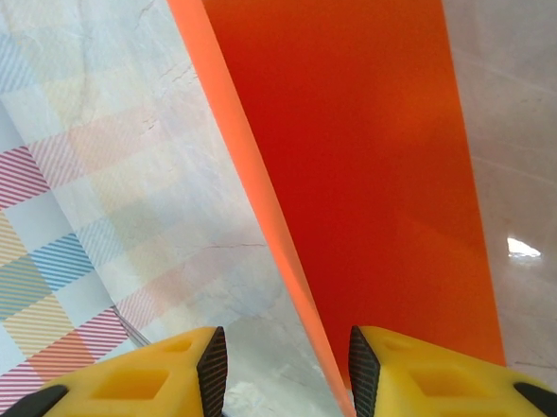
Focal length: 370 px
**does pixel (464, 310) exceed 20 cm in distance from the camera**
Nope

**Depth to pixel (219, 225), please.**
~21.0 cm

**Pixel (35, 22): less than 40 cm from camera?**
Yep

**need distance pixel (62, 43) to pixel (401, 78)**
~26.2 cm

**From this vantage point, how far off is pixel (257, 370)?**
~28.1 cm

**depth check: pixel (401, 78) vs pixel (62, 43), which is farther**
Pixel (62, 43)

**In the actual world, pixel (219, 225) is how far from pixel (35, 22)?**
~22.5 cm

